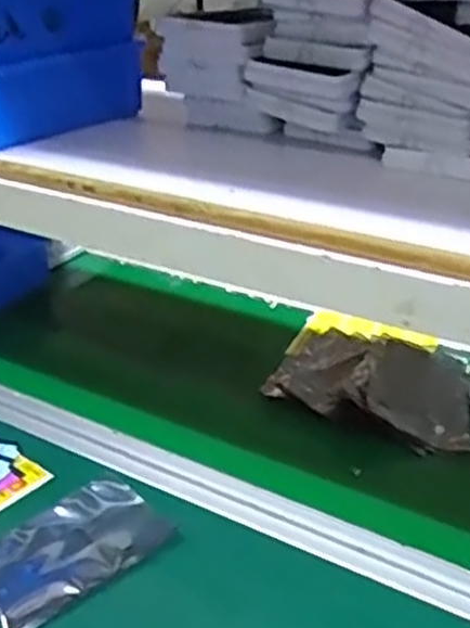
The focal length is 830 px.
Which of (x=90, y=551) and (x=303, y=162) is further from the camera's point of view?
(x=303, y=162)

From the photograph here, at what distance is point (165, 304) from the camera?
3.679 feet

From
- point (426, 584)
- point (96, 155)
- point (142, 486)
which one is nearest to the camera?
point (426, 584)

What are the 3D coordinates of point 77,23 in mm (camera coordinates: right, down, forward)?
(-125, -227, 681)

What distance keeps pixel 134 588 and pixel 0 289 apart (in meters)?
0.472

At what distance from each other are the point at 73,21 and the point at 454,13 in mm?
288

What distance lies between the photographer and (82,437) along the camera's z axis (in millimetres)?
707

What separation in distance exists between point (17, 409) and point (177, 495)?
20.0 centimetres

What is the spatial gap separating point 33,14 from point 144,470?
0.361 meters

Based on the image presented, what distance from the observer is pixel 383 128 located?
628mm

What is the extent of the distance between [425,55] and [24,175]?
0.302 metres

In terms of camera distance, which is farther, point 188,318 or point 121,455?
point 188,318

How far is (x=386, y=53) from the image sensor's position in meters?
0.611

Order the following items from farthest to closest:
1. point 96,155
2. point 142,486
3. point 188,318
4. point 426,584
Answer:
point 188,318 → point 96,155 → point 142,486 → point 426,584

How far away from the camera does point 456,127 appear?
0.598 m

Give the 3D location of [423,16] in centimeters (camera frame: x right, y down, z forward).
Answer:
(12.3, -19.2, 57.5)

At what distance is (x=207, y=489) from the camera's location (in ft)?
2.126

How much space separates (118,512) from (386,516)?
0.218 m

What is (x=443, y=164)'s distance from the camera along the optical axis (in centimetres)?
61.1

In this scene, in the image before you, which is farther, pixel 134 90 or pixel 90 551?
pixel 134 90

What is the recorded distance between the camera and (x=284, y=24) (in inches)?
25.65

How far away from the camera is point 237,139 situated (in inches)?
28.79

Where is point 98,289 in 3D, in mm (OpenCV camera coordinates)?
(-182, -32, 1100)
